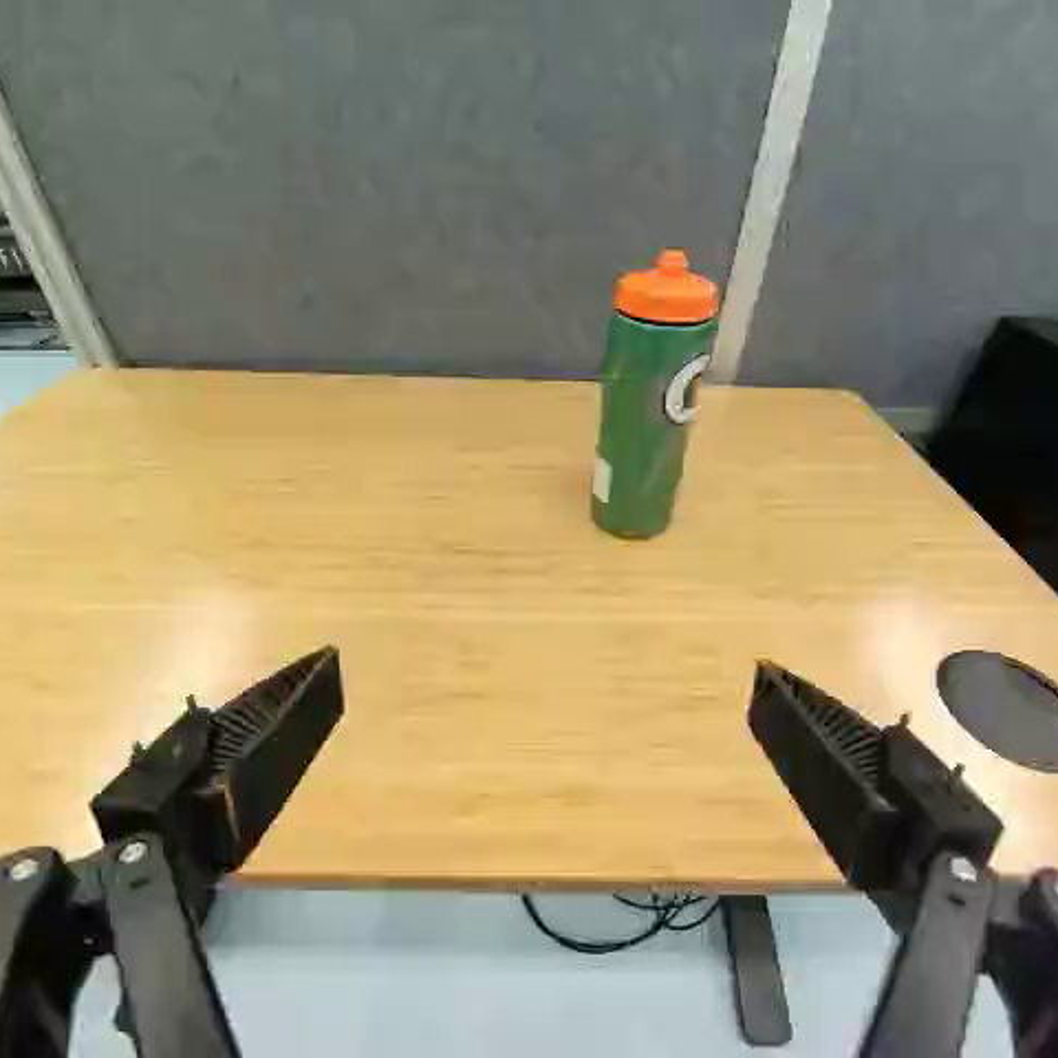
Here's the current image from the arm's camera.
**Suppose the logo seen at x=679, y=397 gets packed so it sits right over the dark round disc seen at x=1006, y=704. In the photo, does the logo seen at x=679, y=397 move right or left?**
Right.

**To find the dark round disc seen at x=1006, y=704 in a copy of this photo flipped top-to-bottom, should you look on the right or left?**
Right.

